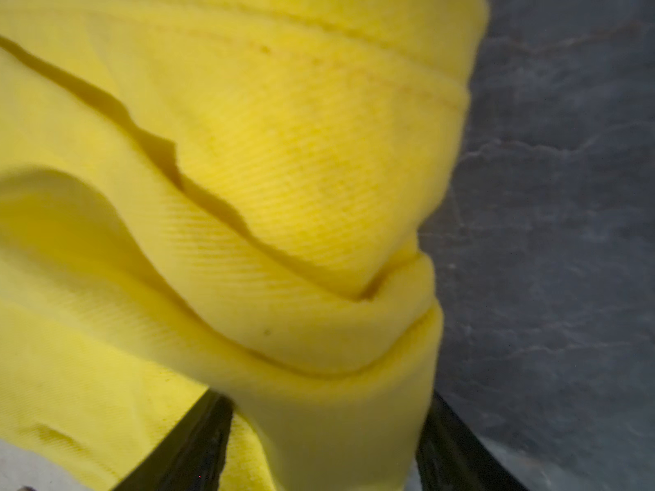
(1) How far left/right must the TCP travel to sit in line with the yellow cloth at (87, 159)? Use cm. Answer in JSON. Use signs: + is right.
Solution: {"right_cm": -6.8}
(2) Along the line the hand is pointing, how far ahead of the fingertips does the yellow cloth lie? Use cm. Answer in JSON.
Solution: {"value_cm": 1.9}
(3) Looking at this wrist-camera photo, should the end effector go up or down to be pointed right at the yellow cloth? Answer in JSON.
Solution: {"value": "up"}
